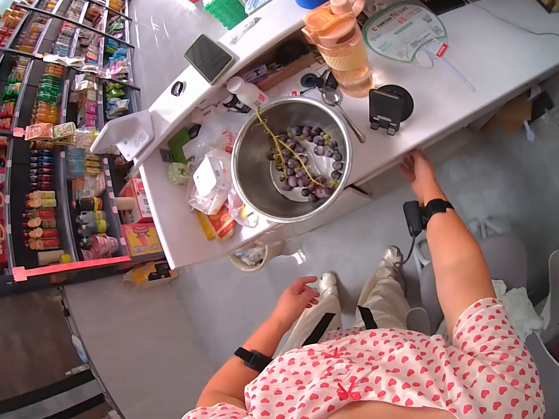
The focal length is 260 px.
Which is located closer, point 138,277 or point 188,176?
point 188,176

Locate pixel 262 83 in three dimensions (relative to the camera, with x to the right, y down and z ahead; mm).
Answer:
(-42, -300, 551)

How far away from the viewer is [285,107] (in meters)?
0.561

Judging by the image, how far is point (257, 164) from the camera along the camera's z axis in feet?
1.938

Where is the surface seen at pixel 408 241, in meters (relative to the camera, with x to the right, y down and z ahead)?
(0.623, 0.152, 1.118)

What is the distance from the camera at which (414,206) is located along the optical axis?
453mm

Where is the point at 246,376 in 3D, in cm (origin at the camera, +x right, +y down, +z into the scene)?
(-6.0, 28.3, 36.4)

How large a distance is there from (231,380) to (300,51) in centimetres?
70.6

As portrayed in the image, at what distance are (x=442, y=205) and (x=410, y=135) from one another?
6.38 inches

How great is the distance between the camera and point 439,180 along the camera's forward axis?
1084 mm

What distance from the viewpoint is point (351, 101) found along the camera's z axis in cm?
51.8

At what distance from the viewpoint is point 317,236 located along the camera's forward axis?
1318 mm

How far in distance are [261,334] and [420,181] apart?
45.4 centimetres

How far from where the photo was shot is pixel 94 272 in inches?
51.11

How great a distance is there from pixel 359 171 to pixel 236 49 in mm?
372

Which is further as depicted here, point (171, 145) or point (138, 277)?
point (138, 277)

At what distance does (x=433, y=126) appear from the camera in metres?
0.455

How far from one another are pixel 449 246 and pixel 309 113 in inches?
16.44

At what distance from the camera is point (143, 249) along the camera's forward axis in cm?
149.4

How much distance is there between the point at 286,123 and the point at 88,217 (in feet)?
4.496
